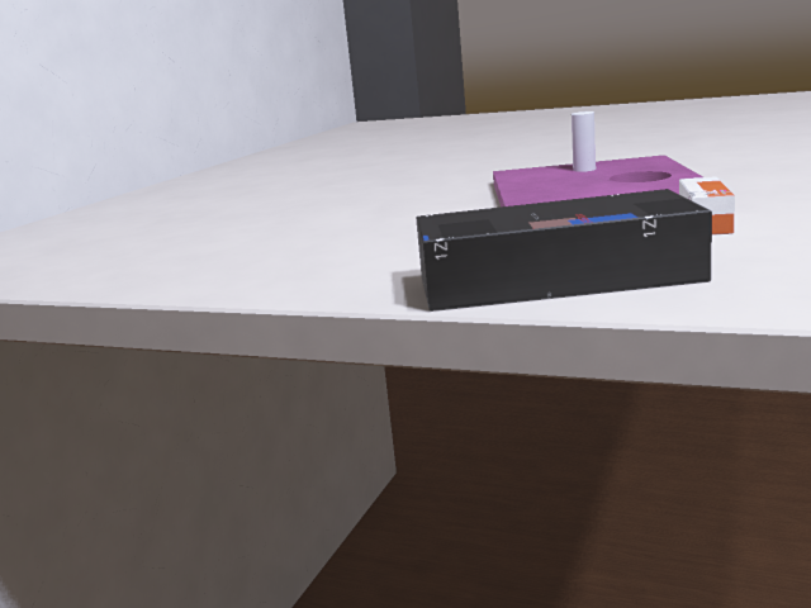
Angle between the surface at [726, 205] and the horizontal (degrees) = 90
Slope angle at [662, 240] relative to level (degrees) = 90
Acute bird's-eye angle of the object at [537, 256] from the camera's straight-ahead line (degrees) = 89
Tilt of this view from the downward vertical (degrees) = 72
